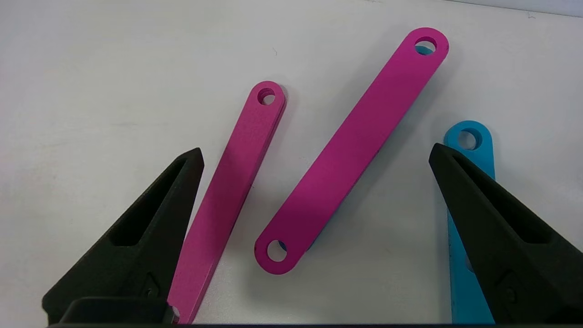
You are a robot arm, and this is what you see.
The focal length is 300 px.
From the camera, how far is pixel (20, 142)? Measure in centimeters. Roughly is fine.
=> 18
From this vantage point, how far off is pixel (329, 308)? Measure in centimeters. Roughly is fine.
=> 13
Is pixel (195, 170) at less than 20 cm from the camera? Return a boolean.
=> true
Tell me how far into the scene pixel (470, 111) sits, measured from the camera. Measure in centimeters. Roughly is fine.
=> 14
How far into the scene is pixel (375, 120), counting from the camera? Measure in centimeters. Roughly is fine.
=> 13
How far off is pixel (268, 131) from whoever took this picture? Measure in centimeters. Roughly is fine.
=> 14
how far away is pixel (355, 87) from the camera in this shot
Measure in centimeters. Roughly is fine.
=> 15
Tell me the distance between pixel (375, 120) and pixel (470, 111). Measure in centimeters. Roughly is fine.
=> 5
